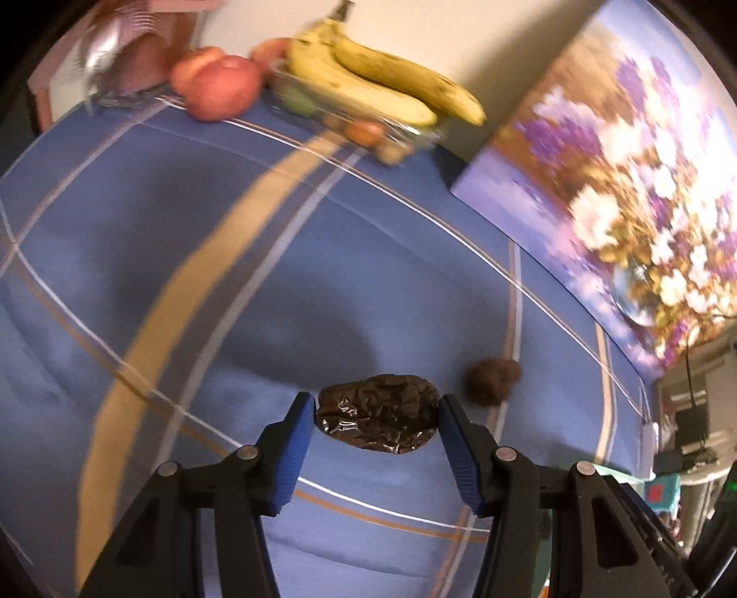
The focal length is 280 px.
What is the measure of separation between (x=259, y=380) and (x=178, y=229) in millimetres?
116

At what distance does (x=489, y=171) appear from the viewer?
243mm

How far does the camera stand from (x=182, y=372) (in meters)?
0.125

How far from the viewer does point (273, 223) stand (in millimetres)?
177

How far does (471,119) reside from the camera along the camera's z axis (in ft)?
0.684

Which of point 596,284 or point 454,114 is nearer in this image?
point 454,114

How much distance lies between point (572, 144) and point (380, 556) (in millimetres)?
382

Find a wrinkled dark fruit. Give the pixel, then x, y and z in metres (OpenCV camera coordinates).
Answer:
(378,419), at (0.002, 0.040, 0.112)

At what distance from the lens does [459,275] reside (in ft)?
0.745

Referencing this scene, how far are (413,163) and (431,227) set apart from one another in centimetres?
9.8

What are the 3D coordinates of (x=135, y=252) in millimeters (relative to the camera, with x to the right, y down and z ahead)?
(-154, -46, 131)

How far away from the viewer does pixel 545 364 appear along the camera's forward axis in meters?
0.237

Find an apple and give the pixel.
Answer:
(216, 83)

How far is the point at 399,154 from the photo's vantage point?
241 mm

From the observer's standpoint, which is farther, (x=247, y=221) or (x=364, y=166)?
(x=364, y=166)

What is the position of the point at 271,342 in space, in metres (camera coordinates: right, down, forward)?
(-0.057, 0.011, 0.151)

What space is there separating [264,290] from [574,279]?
0.359m

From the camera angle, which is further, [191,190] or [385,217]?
[385,217]

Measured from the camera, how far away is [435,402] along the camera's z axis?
0.391 feet
